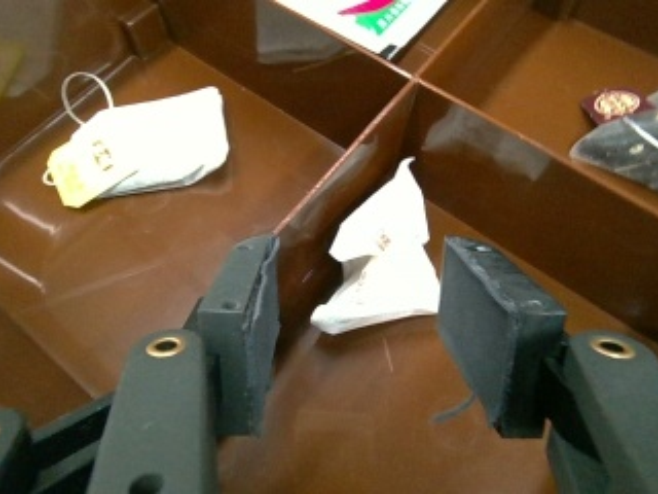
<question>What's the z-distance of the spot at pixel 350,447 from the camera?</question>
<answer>0.131 m.</answer>
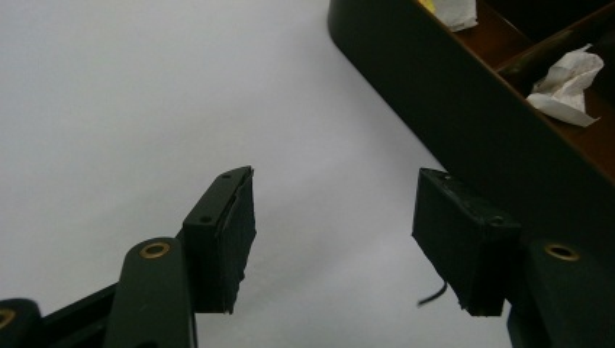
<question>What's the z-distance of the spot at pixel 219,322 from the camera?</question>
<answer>0.138 m.</answer>
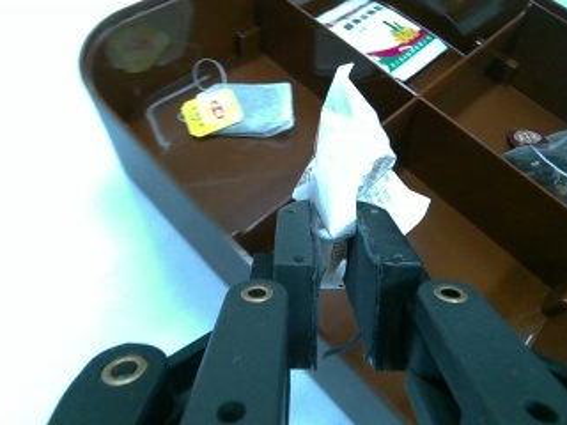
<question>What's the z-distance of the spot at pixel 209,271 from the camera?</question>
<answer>0.195 m.</answer>
